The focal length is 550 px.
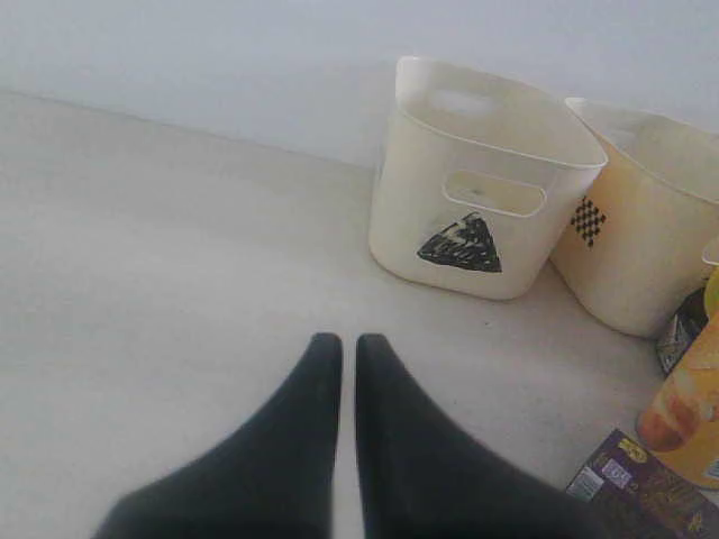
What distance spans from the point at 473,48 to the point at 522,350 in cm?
34.4

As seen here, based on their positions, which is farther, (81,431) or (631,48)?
(631,48)

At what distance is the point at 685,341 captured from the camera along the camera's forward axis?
43.3 cm

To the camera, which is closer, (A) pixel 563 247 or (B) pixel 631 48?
(A) pixel 563 247

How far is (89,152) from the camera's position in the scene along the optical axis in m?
0.572

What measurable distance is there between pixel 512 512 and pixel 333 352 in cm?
5.7

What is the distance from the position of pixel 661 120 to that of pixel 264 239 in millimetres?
473

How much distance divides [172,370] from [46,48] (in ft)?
1.531

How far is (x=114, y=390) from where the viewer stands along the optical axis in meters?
0.332

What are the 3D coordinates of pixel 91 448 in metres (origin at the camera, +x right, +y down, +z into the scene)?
(-0.142, 0.109, 0.298)

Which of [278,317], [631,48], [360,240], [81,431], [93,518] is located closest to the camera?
[93,518]

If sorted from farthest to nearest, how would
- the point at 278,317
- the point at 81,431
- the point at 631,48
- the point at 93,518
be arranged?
the point at 631,48, the point at 278,317, the point at 81,431, the point at 93,518

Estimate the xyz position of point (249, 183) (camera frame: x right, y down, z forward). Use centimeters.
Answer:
(-11.5, -6.5, 59.1)

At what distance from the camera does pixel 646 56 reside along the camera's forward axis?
0.615 metres

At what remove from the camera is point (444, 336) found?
17.44 inches

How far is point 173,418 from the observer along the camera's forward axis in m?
0.325

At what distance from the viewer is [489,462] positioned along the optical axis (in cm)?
6.9

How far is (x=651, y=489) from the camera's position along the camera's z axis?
318mm

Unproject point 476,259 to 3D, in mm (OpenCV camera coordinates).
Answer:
(101, 13, 467)

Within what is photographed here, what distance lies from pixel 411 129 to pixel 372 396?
0.354 m

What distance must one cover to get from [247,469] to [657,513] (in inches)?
12.74

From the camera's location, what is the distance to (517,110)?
61.5 cm

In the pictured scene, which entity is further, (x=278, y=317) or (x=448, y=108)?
(x=448, y=108)
